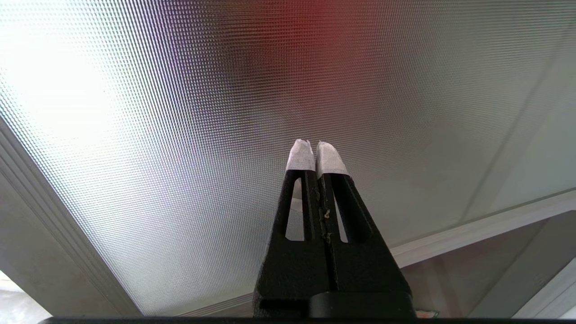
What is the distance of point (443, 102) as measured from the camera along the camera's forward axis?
277 mm

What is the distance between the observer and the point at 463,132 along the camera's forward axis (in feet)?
1.006

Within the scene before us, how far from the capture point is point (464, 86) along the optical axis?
272mm

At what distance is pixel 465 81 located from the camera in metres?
0.269

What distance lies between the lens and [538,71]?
278mm

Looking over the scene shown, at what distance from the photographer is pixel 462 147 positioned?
31.9 cm
